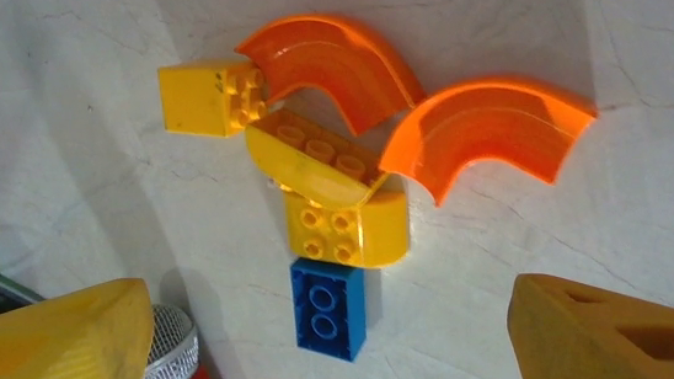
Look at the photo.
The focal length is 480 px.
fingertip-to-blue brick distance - 147 mm
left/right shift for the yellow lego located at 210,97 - left: 53 mm
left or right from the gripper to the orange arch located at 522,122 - right
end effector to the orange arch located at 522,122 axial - 100 mm
